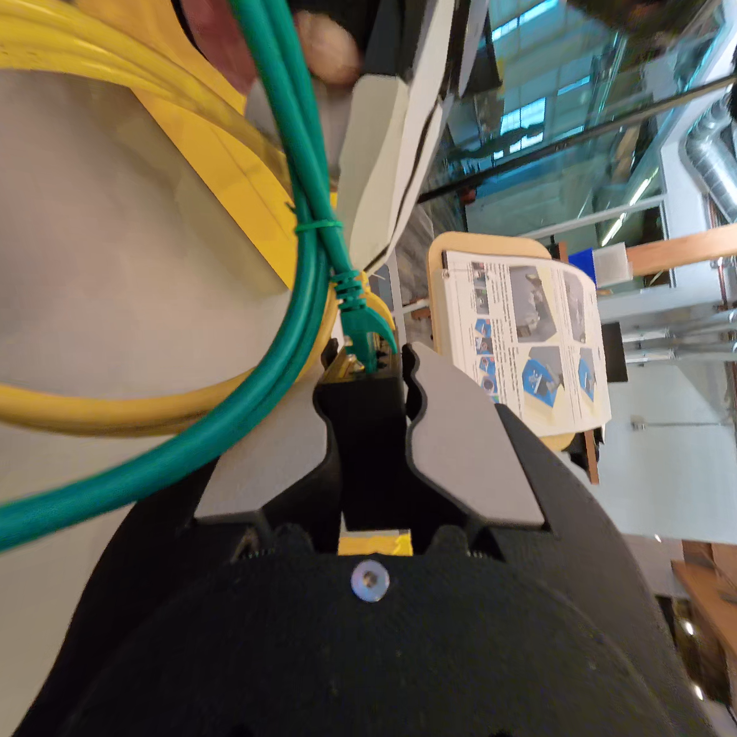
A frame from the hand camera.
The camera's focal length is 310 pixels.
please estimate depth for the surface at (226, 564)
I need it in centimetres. The depth is 5.1 cm.
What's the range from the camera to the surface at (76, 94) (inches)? About 8.7 in from the camera.
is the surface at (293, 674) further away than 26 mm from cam yes
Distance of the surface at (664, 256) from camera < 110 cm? no
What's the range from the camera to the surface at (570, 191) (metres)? It's 4.520 m away.
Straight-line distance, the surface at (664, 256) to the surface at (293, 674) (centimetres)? Roughly 312.1 cm in a straight line.
